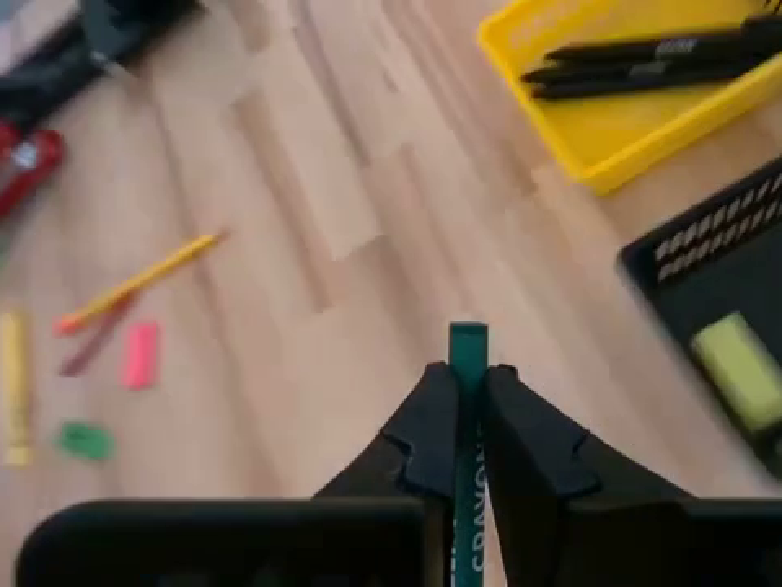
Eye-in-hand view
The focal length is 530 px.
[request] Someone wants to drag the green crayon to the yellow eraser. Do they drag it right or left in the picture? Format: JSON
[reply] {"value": "right"}
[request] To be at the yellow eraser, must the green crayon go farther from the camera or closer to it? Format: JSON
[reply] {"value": "farther"}
